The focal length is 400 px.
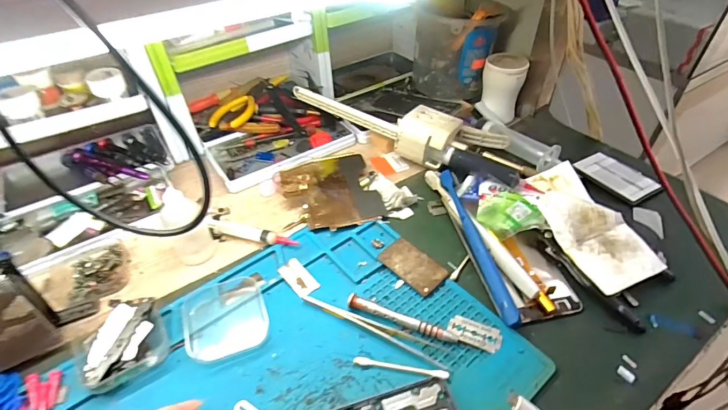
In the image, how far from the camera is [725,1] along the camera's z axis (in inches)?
32.41

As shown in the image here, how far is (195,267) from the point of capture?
15.50 inches

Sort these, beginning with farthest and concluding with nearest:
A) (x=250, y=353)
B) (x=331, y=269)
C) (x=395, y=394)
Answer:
(x=331, y=269), (x=250, y=353), (x=395, y=394)

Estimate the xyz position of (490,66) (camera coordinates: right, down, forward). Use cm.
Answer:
(16.2, -17.8, 51.3)

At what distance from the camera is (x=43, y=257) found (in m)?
0.39

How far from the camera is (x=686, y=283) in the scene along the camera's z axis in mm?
361

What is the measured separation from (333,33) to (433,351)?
55.8cm

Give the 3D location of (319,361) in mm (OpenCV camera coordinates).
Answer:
(-35, 123, 313)

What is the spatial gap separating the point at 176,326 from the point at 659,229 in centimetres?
46.0

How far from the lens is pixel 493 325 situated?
329 mm

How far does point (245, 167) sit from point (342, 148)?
0.409 feet

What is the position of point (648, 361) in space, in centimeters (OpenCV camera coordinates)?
(21.8, 12.0, 30.6)

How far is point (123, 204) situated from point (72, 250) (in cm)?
7.0

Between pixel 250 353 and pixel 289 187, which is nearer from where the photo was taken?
pixel 250 353

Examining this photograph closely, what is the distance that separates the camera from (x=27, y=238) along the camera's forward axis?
41.6cm

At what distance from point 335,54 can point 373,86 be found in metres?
0.13

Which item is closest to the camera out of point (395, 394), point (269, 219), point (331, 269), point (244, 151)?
point (395, 394)

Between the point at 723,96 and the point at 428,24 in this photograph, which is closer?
the point at 428,24

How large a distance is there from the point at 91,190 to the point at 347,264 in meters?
0.32

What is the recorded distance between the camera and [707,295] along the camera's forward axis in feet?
1.15

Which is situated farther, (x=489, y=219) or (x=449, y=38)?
(x=449, y=38)

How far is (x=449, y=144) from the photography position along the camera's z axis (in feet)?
1.50

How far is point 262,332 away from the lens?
0.33 meters
